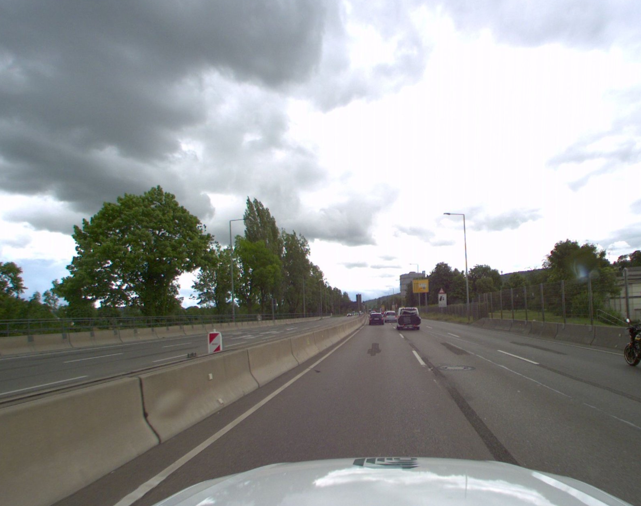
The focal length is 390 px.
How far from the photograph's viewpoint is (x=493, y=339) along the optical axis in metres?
18.8

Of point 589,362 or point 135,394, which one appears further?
point 589,362

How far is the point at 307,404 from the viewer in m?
6.46

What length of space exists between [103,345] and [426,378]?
19502mm

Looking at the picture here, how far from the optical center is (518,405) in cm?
567

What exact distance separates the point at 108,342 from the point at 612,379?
2392 cm

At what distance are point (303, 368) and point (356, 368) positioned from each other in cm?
150

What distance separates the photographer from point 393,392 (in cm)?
696

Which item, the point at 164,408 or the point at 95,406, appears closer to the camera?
the point at 95,406

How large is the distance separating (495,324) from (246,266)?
39879 mm

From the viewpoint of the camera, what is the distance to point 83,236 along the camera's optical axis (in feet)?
110

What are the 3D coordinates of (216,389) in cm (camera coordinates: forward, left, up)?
(651, 168, -223)

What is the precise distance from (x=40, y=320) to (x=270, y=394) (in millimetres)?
24201

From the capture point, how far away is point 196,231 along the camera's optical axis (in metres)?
36.5

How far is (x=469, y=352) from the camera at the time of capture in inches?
524

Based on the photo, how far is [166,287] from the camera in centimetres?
3779

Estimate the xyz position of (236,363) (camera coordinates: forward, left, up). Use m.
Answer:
(7.62, 1.56, -2.10)

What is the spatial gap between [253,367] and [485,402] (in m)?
4.80

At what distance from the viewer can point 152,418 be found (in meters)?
4.87

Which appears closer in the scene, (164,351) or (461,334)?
(164,351)

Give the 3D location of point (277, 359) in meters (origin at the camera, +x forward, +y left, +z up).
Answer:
(10.12, 1.06, -2.72)

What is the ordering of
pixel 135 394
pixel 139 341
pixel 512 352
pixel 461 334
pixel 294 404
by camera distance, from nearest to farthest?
1. pixel 135 394
2. pixel 294 404
3. pixel 512 352
4. pixel 461 334
5. pixel 139 341

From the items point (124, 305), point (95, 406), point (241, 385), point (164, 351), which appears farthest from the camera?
point (124, 305)
